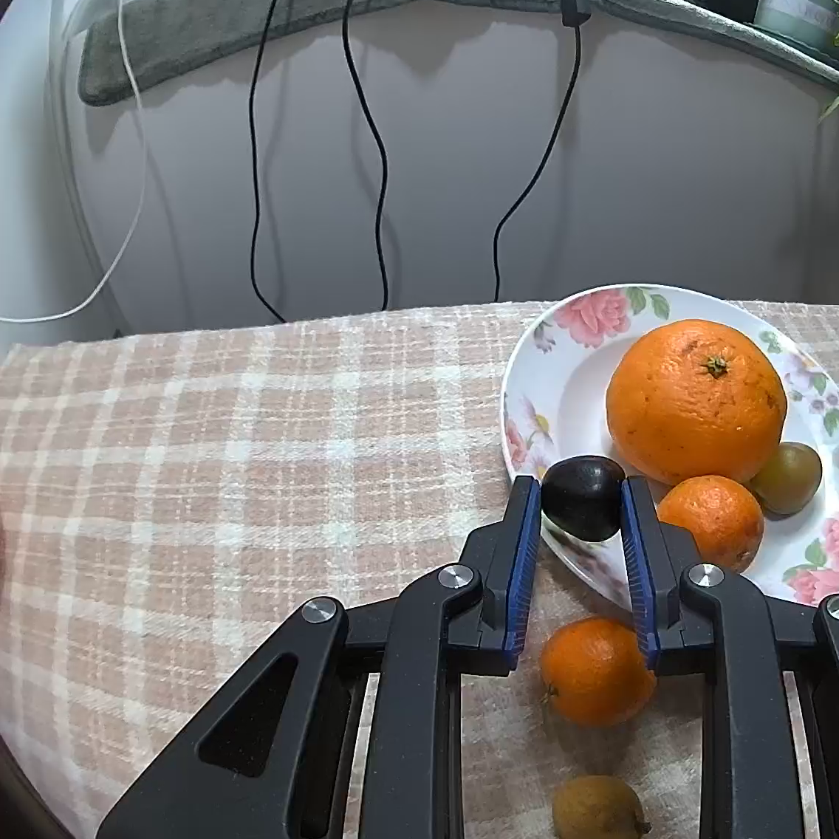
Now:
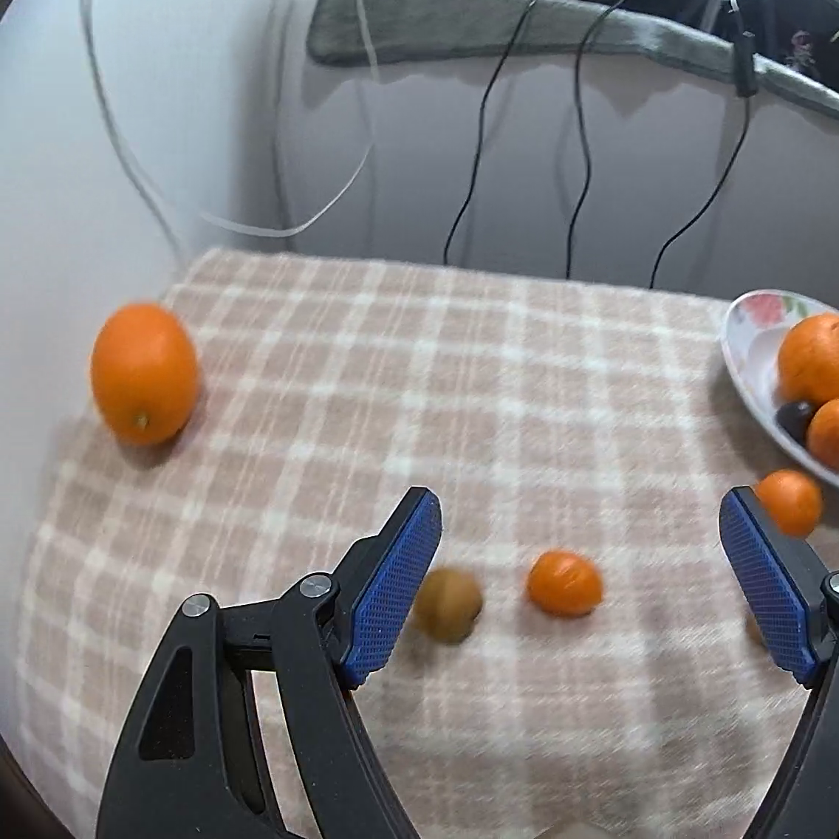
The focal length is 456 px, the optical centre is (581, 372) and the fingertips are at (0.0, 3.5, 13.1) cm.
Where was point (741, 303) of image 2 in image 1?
[553, 316]
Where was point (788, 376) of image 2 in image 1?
[618, 435]
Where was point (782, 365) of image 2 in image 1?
[610, 415]
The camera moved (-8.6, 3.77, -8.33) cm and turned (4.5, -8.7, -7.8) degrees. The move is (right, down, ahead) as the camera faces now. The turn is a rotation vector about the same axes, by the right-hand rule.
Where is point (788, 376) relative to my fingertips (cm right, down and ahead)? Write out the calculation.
Match in image 1: (618, 435)
Lens distortion: too large to triangulate
Estimated depth ≈ 24.7 cm
Right of the camera ≈ 12.1 cm
Down from the camera ≈ 0.2 cm
From the fingertips = (right, down, depth) - fingertips = (12.1, 0.2, 24.7) - (0.0, 3.5, 13.1) = (12.1, -3.3, 11.6) cm
Between the fingers? no
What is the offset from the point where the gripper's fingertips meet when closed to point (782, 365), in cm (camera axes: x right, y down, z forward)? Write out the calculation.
Match in image 1: (610, 415)
Lens distortion: too large to triangulate
Estimated depth ≈ 25.3 cm
Right of the camera ≈ 12.0 cm
Down from the camera ≈ -0.5 cm
From the fingertips = (right, down, depth) - fingertips = (12.0, -0.5, 25.3) - (0.0, 3.5, 13.1) = (12.0, -4.0, 12.2) cm
Between the fingers? no
